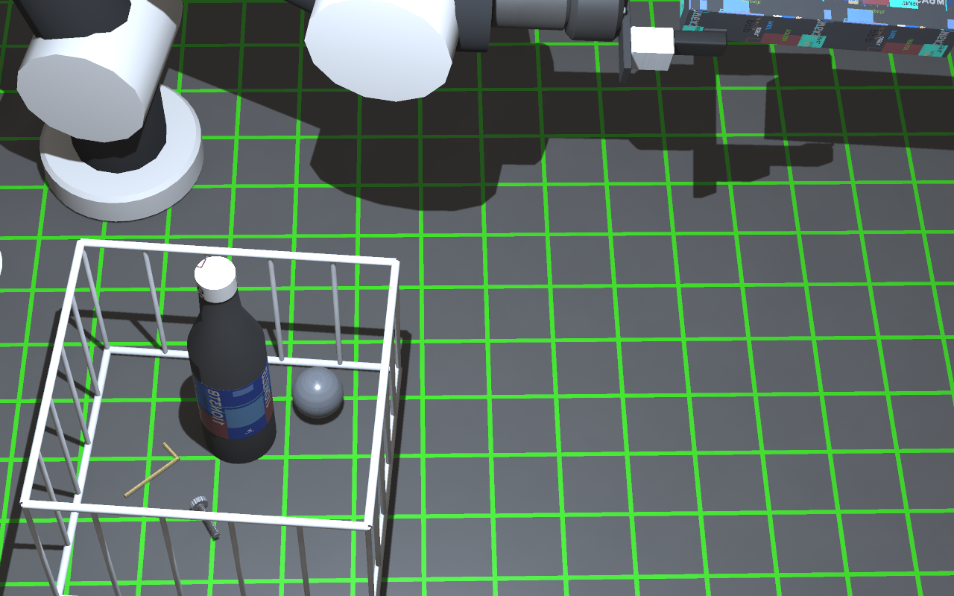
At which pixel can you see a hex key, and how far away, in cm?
[156,472], 160.6 cm

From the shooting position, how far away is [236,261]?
172.9 centimetres

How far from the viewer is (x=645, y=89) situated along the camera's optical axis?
6.071ft

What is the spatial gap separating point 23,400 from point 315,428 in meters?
0.246

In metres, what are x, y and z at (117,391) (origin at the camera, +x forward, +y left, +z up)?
(1.652, 0.302, -0.079)

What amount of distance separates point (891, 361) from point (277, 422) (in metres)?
0.525

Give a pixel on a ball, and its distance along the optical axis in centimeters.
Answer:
(317, 392), 160.9 centimeters

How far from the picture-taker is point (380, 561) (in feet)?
5.091

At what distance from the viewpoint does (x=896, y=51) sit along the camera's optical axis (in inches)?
59.04

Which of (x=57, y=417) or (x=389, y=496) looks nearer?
(x=57, y=417)

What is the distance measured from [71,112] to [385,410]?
37.8cm

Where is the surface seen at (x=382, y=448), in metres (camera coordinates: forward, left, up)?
(1.496, 0.072, -0.114)

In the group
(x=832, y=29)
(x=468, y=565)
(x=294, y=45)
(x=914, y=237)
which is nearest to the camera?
(x=832, y=29)

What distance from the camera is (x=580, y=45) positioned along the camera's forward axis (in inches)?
74.01

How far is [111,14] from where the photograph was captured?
160.1 cm

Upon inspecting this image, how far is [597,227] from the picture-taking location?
1.758m

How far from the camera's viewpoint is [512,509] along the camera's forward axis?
1.597 m

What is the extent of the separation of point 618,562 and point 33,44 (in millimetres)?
638

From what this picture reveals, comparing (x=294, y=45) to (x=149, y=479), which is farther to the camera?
(x=294, y=45)
